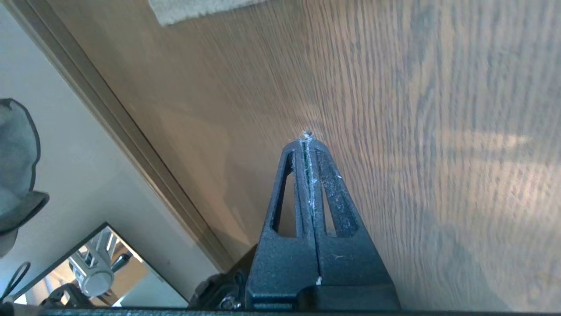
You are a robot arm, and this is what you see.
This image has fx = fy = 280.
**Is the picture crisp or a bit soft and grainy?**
A bit soft and grainy

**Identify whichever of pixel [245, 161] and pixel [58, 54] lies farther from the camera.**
pixel [58, 54]

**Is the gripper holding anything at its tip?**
No, nothing visible

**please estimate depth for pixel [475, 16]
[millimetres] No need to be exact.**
186

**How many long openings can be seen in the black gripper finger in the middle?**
There are two long openings in it.

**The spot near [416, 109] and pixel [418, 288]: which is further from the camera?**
pixel [418, 288]

